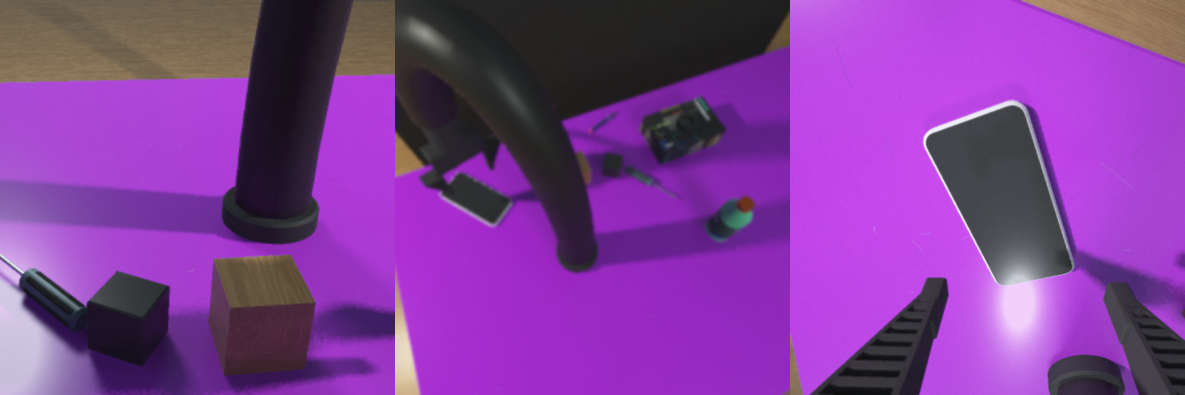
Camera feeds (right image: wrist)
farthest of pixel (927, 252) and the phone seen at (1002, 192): pixel (927, 252)
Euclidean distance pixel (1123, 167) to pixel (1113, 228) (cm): 5.4
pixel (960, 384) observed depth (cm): 35.6
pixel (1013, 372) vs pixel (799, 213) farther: pixel (1013, 372)
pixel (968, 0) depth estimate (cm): 14.1
